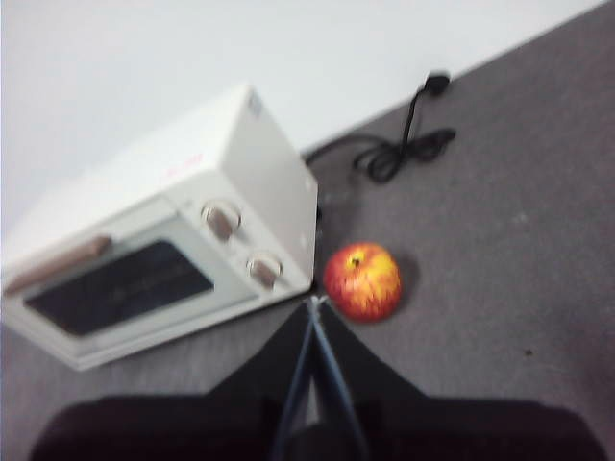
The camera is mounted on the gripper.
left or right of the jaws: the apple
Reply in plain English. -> It's right for the apple.
